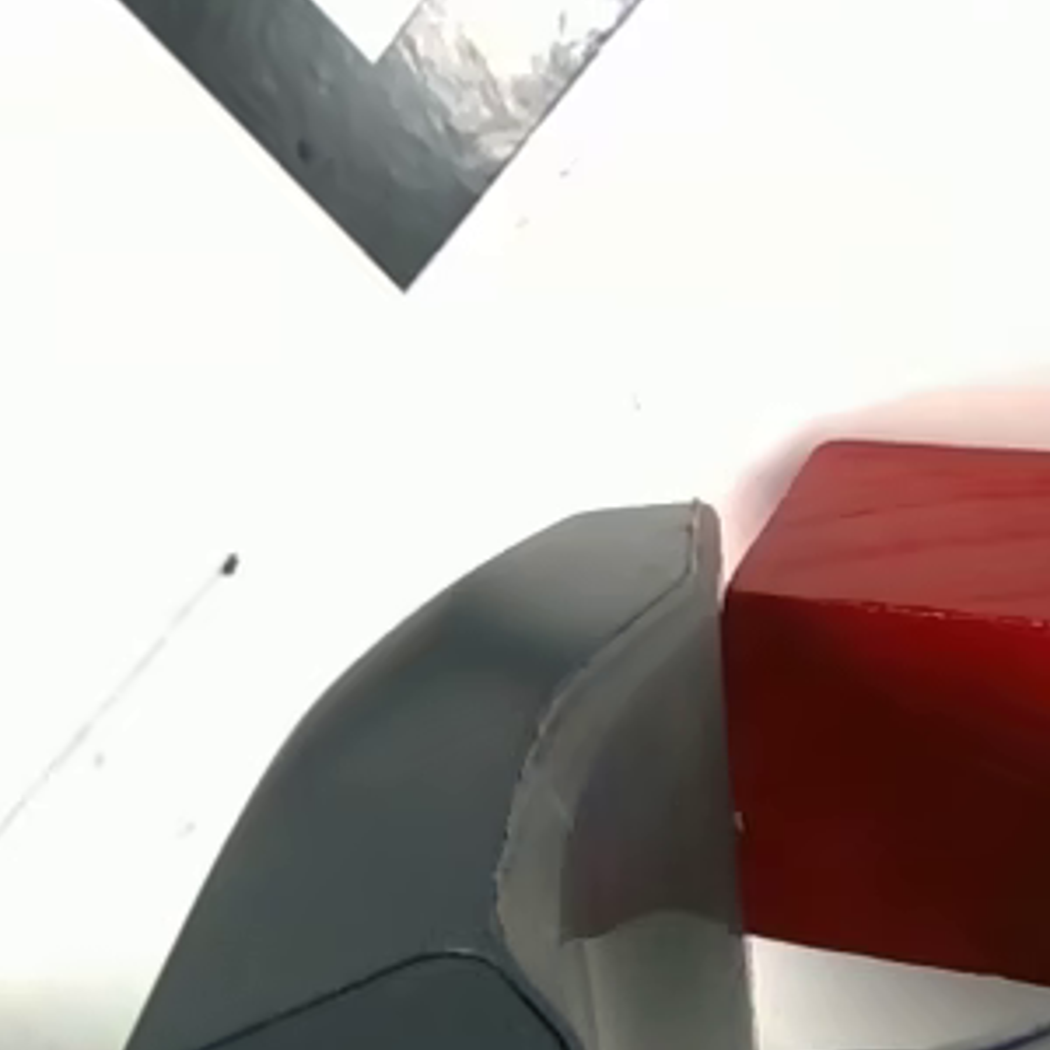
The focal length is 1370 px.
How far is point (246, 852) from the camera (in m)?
0.09
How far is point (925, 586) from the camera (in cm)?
11.9
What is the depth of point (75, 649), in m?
0.21
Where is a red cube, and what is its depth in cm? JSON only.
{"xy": [960, 701], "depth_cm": 11.8}
